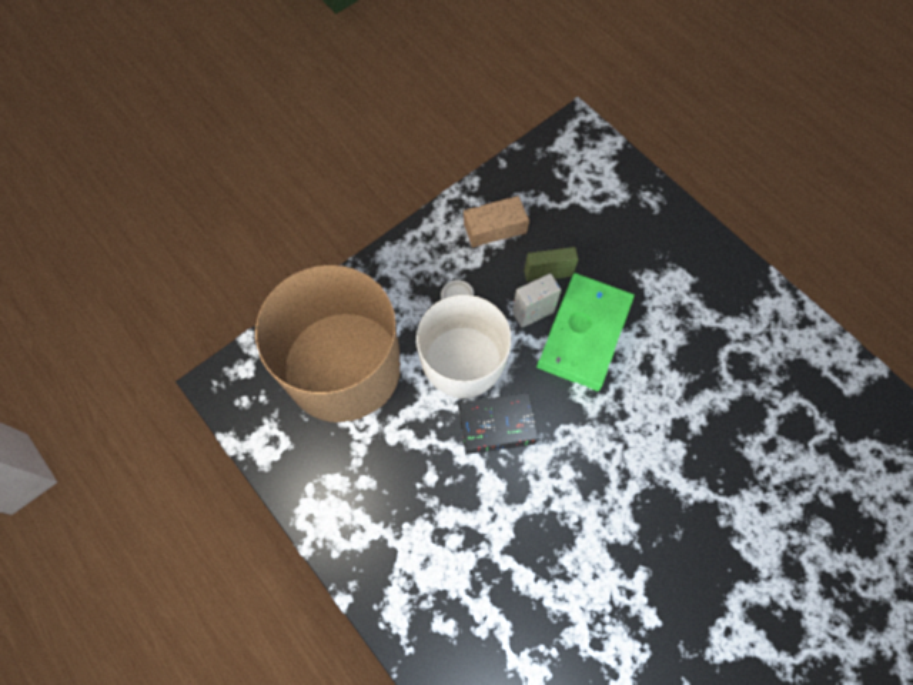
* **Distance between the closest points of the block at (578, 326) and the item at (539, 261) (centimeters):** 0.9 cm
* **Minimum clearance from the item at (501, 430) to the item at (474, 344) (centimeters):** 1.0 cm
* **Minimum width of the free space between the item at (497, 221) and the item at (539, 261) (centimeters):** 7.3 cm
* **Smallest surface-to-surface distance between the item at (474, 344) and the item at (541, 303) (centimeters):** 4.8 cm
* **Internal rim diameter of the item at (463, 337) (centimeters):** 14.4 cm
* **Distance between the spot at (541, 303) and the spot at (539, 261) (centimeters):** 8.2 cm
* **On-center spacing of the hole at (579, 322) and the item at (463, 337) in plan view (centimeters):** 20.8 cm
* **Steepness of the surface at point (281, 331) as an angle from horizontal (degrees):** 88°
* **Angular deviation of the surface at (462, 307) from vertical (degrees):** 2°
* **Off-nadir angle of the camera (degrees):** 22°
